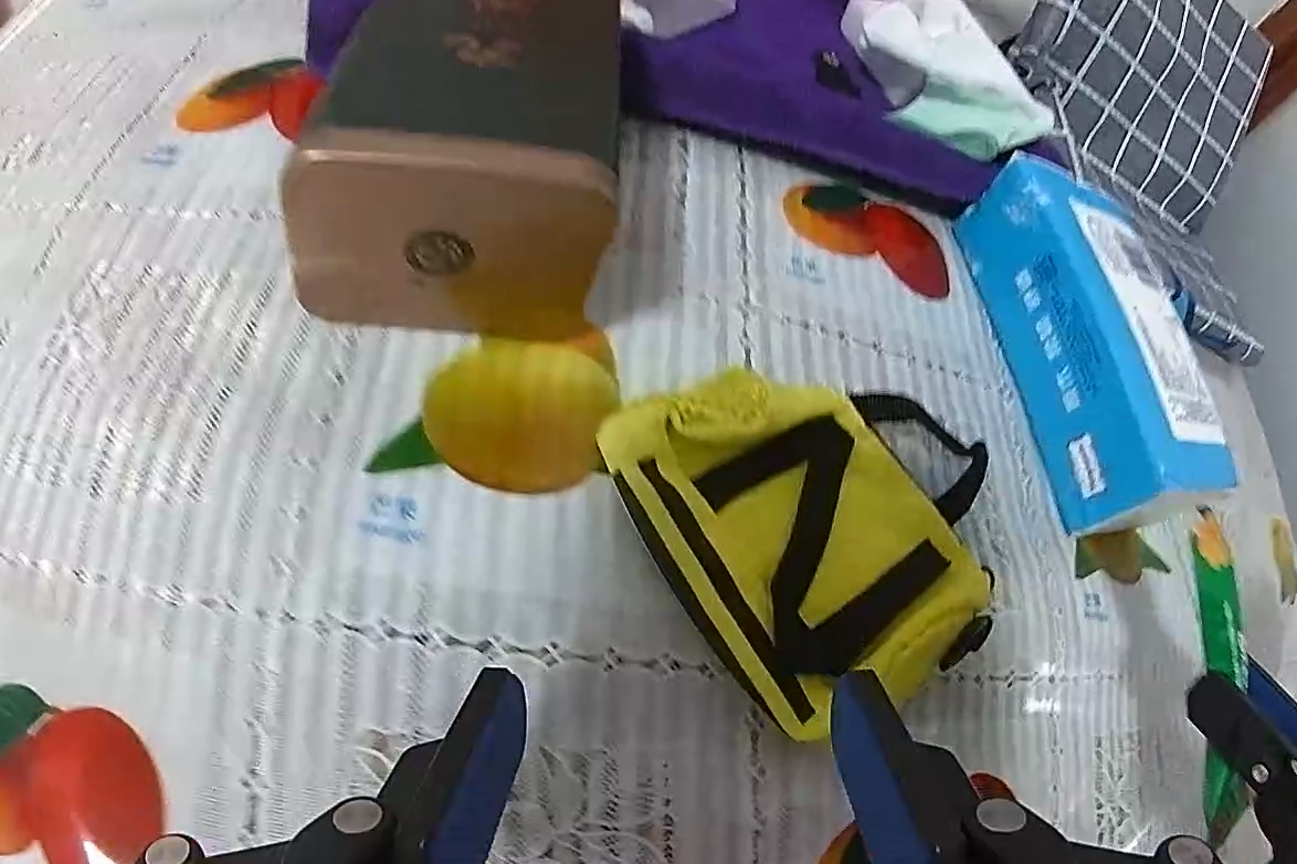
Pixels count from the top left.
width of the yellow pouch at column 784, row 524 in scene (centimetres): 9.5
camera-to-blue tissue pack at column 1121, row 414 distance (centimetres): 20.7
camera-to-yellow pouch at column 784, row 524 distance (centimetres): 17.3
